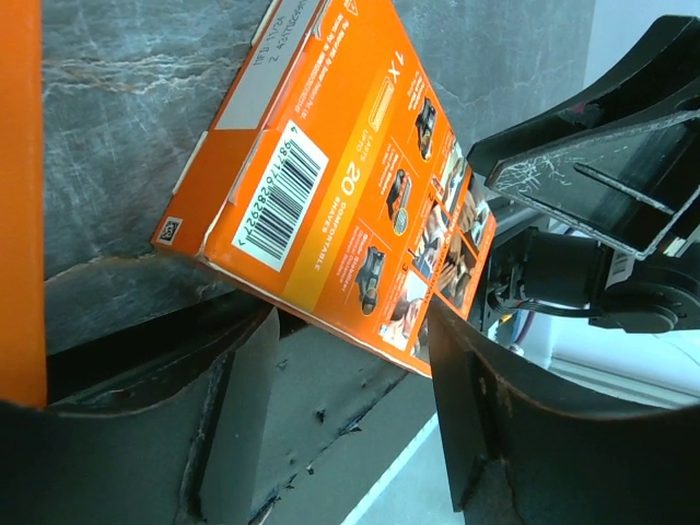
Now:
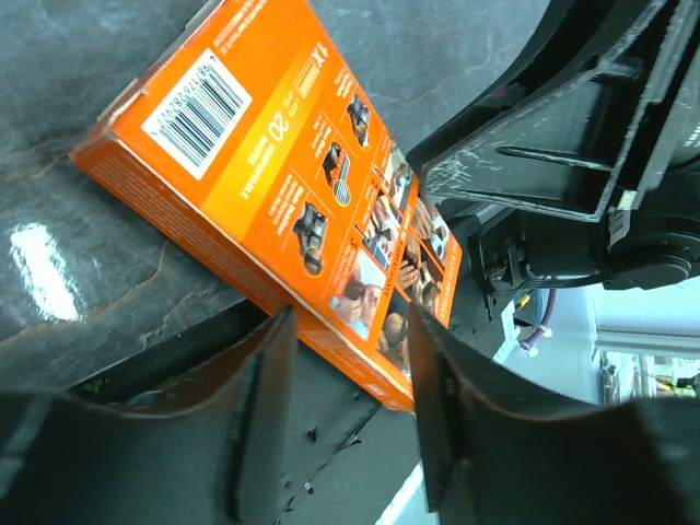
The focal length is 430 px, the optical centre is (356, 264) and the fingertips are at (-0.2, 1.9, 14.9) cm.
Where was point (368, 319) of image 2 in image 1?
[408, 330]
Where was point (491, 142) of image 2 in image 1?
[571, 156]
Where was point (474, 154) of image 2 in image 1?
[551, 163]
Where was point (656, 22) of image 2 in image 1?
out of view
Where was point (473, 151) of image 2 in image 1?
[551, 160]
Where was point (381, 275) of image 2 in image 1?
[424, 286]
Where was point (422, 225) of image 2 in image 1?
[466, 218]
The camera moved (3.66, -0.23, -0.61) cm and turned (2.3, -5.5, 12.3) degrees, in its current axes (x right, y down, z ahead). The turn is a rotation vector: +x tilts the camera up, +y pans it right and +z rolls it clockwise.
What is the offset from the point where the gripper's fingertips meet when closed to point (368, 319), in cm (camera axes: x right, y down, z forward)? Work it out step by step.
In image 1: (408, 330)
Lens distortion: small
Without the rotation = (408, 330) rotated by (-2.3, 5.5, -12.3) degrees = (466, 332)
Parallax in x = 466 − 368 = 98 px
Pixels from centre = 466 − 356 = 110 px
Depth = (focal length × move right − pixels from centre × move ahead) / parallax = (430 × 3.66 − 110 × (-0.61)) / 98 = (1573.8 − (-67.1)) / 98 = 1640.9 / 98 = 16.7 cm
Right of the camera = (x − centre x) × depth / focal length = (368 − 356) × 16.7 / 430 = 0.5 cm
Down from the camera = (y − centre y) × depth / focal length = (319 − 264) × 16.7 / 430 = 2.1 cm
From the fingertips = (right, down, depth) − fingertips = (0.5, 2.1, 16.7) − (-0.2, 1.9, 14.9) = (0.7, 0.2, 1.8) cm
If I closed now, would that point be between the fingertips? maybe
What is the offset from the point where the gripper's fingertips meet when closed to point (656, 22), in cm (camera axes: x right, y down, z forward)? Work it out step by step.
In image 1: out of view, so can't triangulate
Depth ≈ 16.1 cm
Right of the camera ≈ 11.4 cm
Down from the camera ≈ -9.2 cm
From the fingertips = (right, down, depth) − fingertips = (11.4, -9.2, 16.1) − (-0.2, 1.9, 14.9) = (11.6, -11.1, 1.2) cm
If I closed now, would that point be between the fingertips? no
